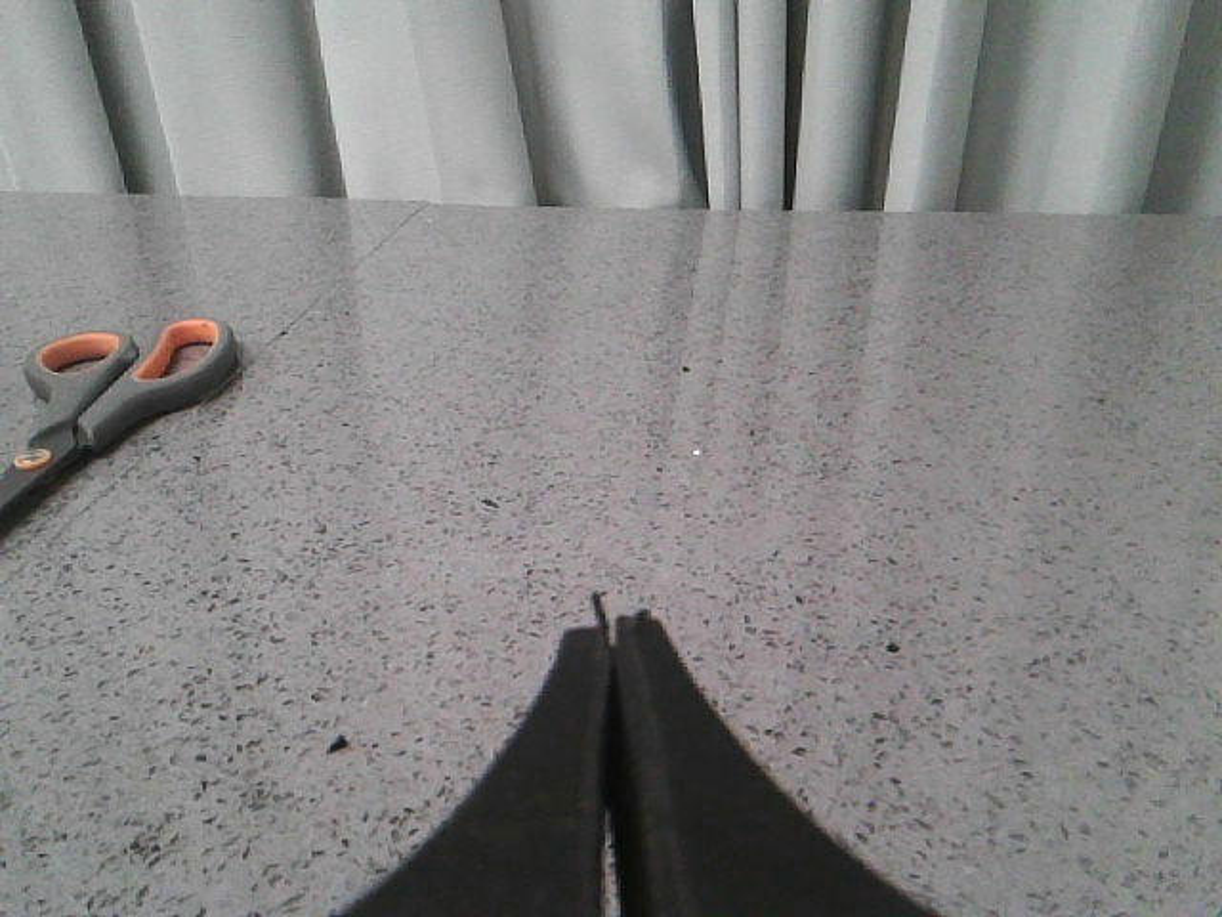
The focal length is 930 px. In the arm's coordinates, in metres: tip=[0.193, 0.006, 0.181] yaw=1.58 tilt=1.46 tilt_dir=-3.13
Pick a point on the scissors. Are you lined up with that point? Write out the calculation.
Scissors: at (100, 392)
Going straight down, the gripper lands: below the image
Gap right in the image ≈ -0.189 m
Gap up in the image ≈ 0.230 m
Image right, in the arm's axes = (cos(yaw), sin(yaw)) = (cos(1.58), sin(1.58)) = (-0.009, 1.000)
Image up, in the arm's axes = (-sin(yaw), cos(yaw)) = (-1.000, -0.009)
Move = gap right × image right + gap up × image up = -0.189 × (-0.009, 1.000) + 0.230 × (-1.000, -0.009) = (-0.228, -0.191) m
New position = tip + move = (0.193, 0.006) + (-0.228, -0.191) = (-0.035, -0.185) m
Length of the move = √((-0.228)² + (-0.191)²) = 0.297 m
Lined up (within 0.02 m)? 0.297 ≥ 0.02, so no
